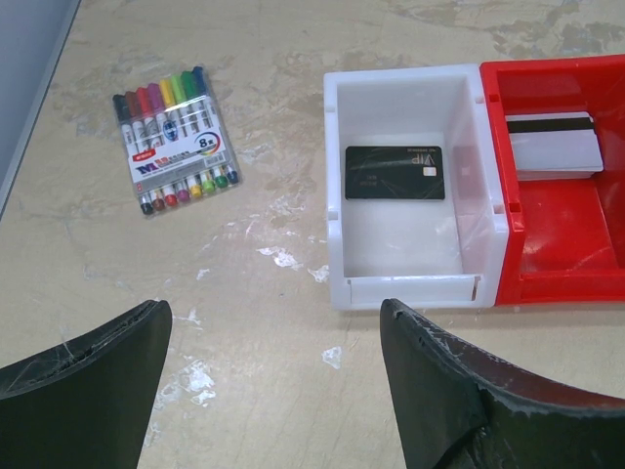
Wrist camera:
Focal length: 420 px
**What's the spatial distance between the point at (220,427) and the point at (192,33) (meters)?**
Roughly 0.407 m in a straight line.

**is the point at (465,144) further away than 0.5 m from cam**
No

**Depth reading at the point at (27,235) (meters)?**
I'd estimate 0.391 m.

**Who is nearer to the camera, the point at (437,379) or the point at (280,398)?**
The closer one is the point at (437,379).

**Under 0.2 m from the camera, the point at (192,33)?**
No

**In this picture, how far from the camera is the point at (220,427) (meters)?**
Maybe 0.321 m.

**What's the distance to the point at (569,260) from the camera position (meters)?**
About 0.347 m from the camera.

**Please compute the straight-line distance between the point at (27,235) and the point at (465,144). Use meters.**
They're about 0.405 m apart.

